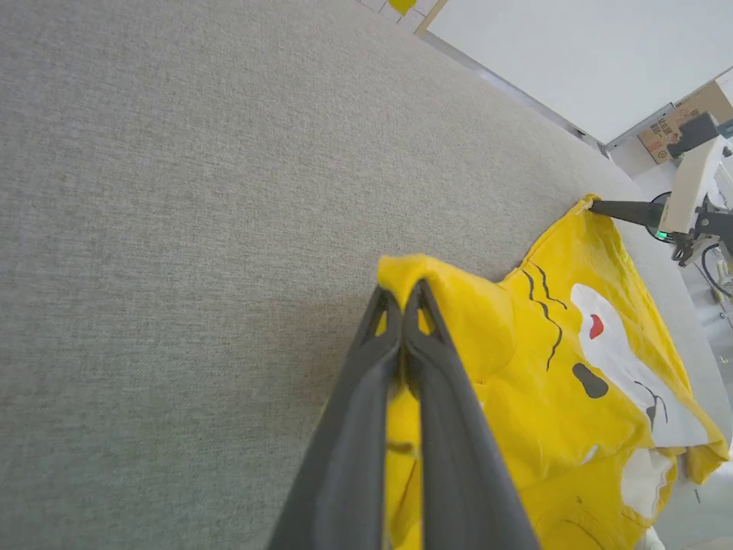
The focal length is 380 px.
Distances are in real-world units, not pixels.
Between point <521, 43> and point <146, 480>, the distance is 133.8 centimetres.
In camera coordinates, point <685, 205> has a depth of 29.0 centimetres.
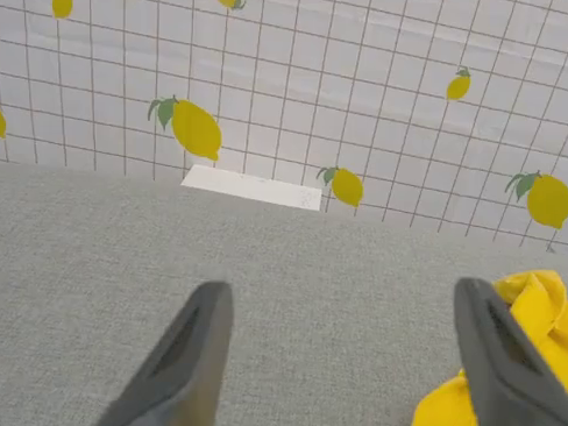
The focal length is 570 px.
Between point <417, 373> and point <297, 263>, the distance is 10.8 centimetres.
In camera coordinates, point <417, 373> has a depth of 27.4 centimetres.
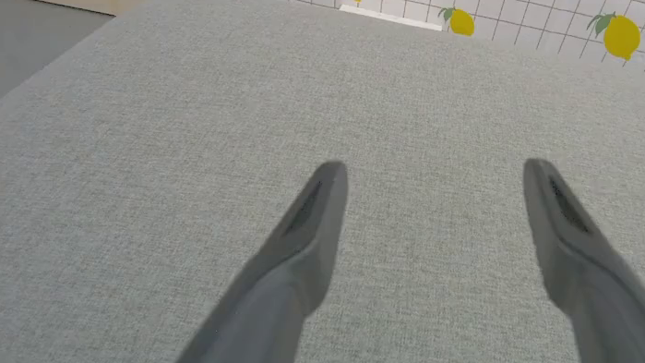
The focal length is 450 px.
Between point <555, 120> and point <428, 243>, the distance is 15.9 centimetres.
In camera coordinates, point <428, 243> has a depth of 23.2 centimetres.
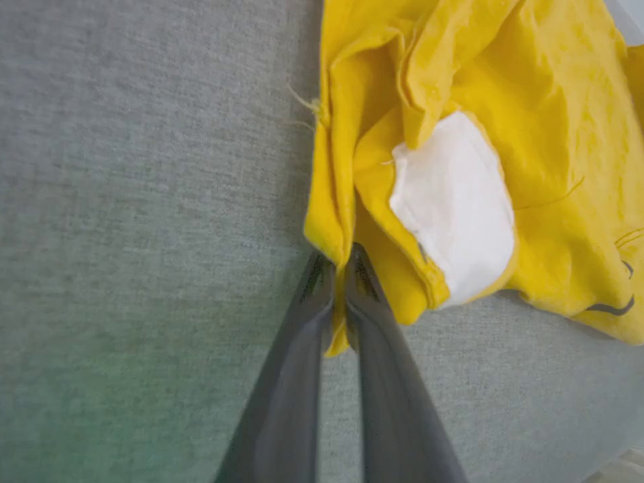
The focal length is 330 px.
Between point <467, 288> and point <439, 373>, the distance is 4.8 centimetres.
In camera coordinates, point <467, 288> has a depth of 10.1 centimetres.
